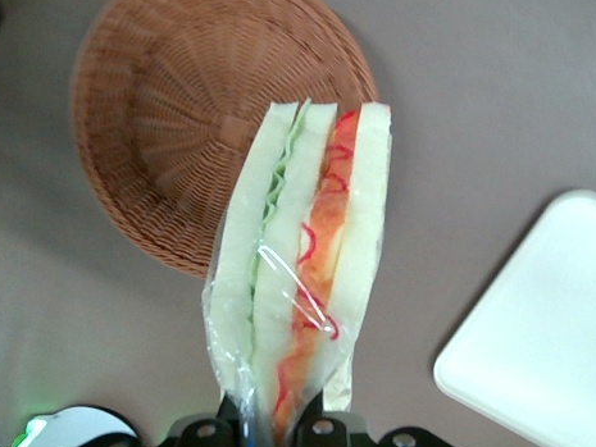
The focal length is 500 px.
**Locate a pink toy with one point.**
Not in the image.

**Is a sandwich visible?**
Yep.

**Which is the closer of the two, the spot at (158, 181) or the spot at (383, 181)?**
spot at (383, 181)

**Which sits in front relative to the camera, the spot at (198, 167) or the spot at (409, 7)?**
spot at (409, 7)

